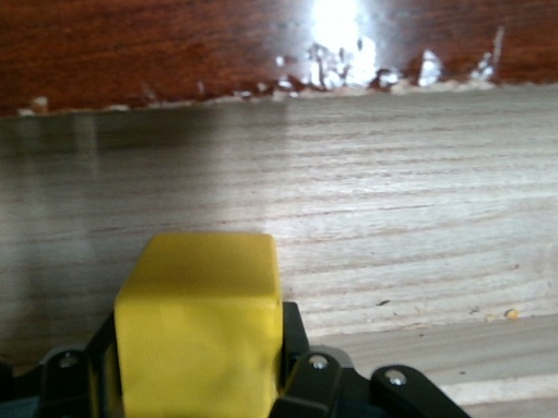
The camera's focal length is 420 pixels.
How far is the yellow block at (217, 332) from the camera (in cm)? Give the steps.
Physical size ~ 4.7 cm
Opposite edges: (117, 332), (282, 332)
Size in the image = 282 - 117 = 165 px
Distance = focal length * physical size / size in the image = 420 * 4.7 / 165 = 12.0 cm
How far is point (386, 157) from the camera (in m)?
0.17
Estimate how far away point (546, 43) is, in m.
0.09
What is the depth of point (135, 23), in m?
0.08
